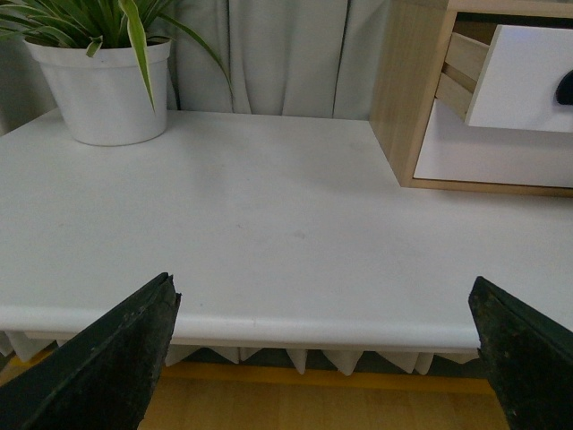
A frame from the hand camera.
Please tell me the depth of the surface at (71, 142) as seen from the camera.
0.527 m

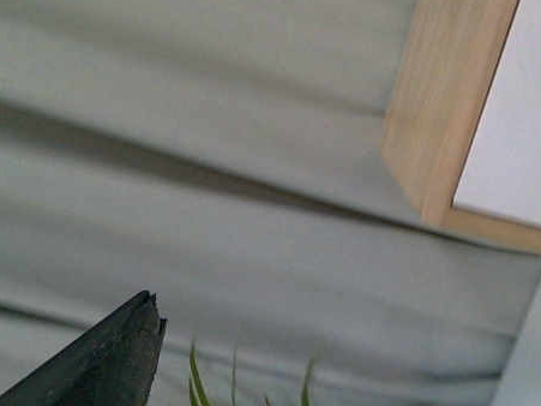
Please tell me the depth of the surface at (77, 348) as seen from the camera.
0.080 m

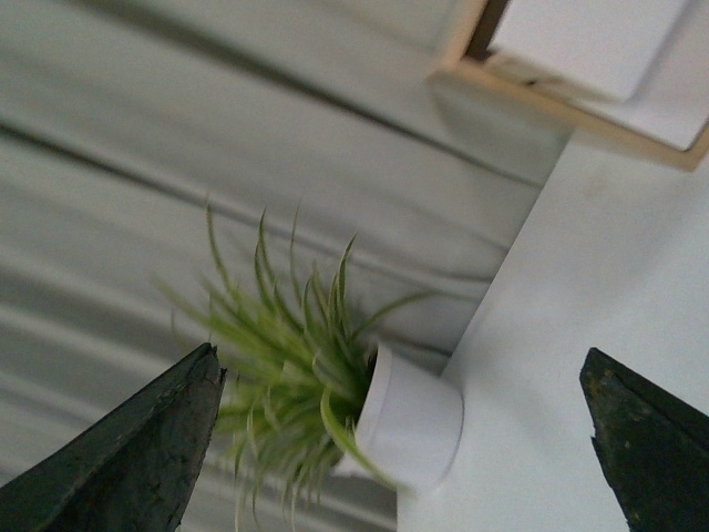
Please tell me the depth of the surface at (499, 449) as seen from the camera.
0.462 m

